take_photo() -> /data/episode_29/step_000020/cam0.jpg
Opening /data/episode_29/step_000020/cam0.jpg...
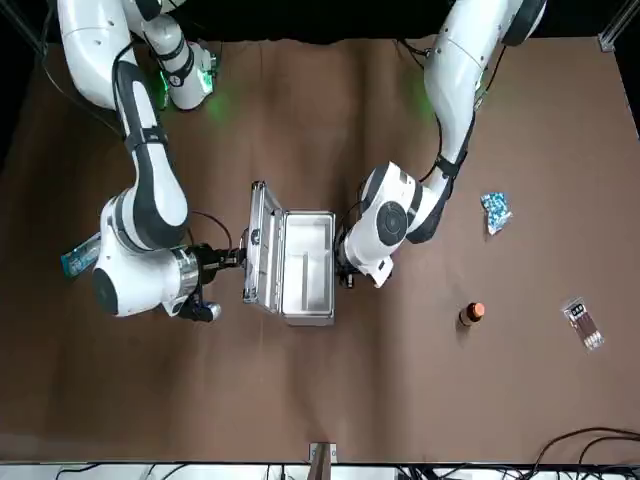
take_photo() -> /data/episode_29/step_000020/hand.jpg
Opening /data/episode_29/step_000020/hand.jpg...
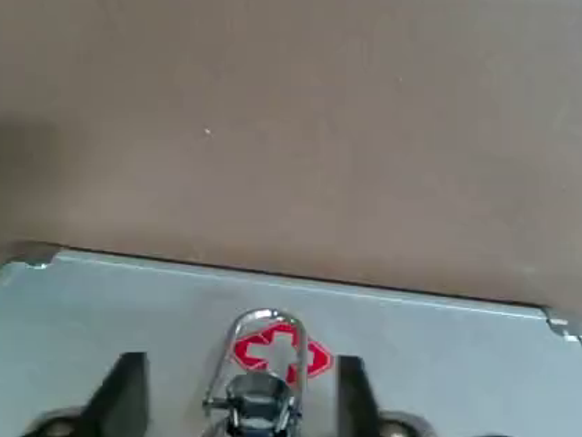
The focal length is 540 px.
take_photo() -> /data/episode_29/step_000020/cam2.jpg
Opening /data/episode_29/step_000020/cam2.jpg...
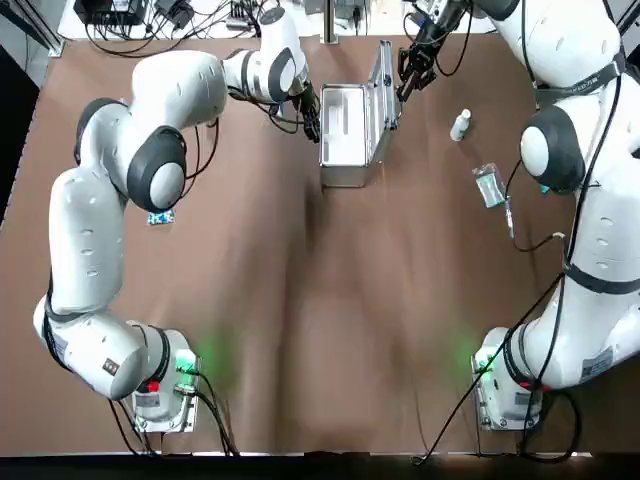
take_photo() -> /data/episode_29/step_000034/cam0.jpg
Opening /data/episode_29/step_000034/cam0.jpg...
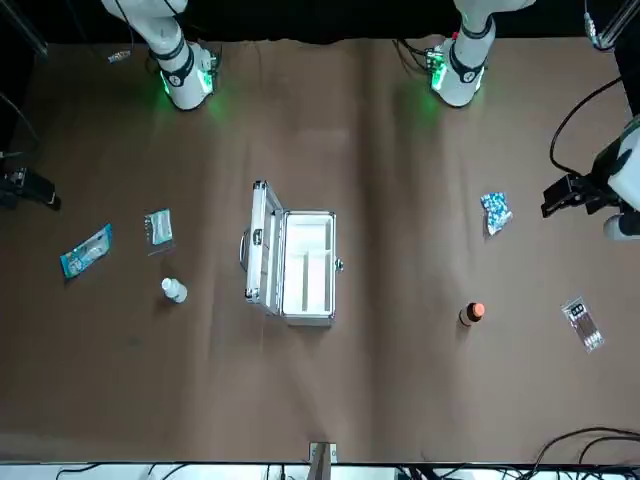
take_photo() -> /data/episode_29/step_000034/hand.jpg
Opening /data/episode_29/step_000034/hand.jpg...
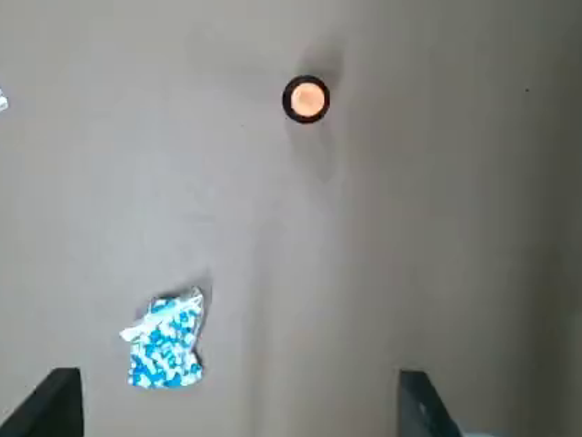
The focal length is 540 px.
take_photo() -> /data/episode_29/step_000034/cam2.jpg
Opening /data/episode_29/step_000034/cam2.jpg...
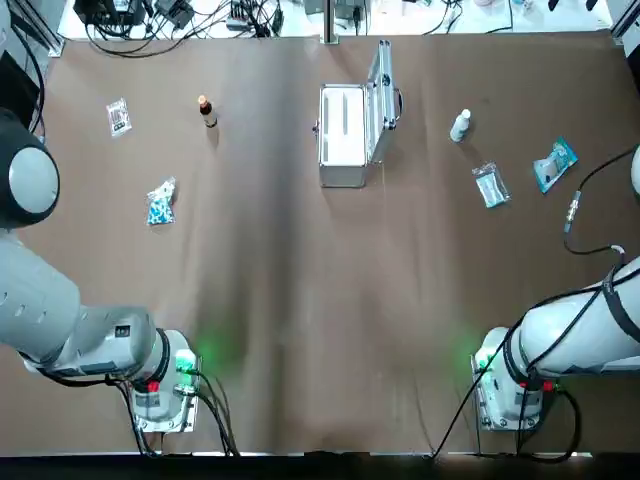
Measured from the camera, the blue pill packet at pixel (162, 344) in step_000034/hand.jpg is 60 cm away.
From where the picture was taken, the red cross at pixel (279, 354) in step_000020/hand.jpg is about 18 cm away.
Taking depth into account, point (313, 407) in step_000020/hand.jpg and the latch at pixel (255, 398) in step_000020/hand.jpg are 3 cm apart.
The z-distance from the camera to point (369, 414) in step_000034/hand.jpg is 64 cm.
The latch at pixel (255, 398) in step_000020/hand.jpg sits 14 cm from the camera.
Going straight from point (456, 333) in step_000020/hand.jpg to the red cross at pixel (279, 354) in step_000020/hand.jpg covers 7 cm.
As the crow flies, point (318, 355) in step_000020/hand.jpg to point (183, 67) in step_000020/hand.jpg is 12 cm.
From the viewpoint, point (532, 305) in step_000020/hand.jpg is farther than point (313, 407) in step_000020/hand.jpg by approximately 7 cm.
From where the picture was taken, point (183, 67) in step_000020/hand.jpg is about 20 cm away.
